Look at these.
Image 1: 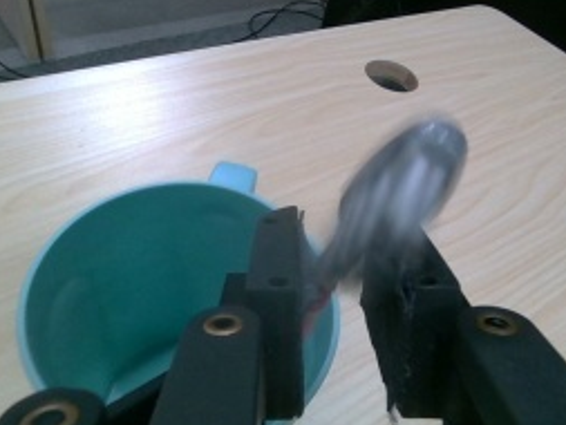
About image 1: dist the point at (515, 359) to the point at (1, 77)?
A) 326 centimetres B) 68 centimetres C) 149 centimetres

C

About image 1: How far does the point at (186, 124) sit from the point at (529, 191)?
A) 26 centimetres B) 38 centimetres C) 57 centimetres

A

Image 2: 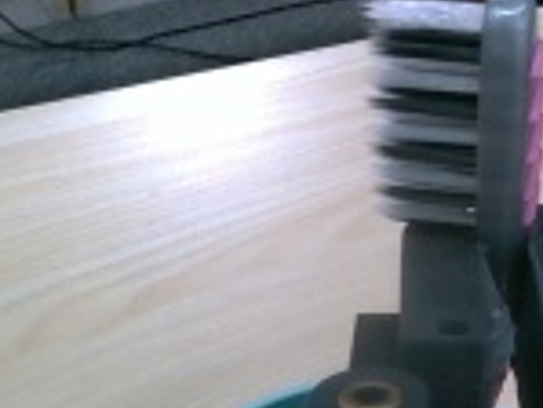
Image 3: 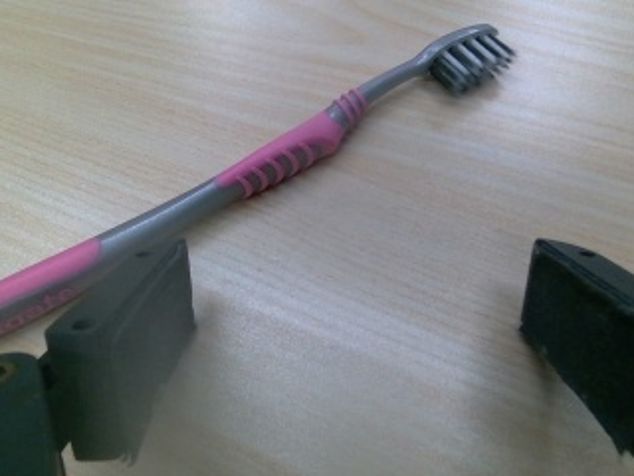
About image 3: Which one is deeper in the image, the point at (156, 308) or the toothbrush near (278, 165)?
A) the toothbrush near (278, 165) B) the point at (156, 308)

A

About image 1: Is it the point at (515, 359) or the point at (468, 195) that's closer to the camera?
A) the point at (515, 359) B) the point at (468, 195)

A

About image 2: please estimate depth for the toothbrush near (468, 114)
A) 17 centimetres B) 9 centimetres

B

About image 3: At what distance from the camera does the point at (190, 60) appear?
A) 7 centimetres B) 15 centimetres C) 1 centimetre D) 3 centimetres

B

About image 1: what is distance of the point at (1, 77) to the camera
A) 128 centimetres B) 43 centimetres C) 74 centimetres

A

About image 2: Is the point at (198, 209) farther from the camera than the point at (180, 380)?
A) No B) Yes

B

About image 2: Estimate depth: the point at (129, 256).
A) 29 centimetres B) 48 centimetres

A

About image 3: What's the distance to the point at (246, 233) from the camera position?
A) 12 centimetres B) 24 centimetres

A

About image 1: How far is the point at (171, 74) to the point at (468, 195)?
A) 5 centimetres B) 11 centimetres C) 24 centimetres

C

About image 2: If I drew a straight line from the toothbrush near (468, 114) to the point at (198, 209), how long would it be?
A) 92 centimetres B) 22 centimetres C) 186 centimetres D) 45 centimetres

B

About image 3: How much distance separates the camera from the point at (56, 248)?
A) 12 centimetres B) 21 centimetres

A

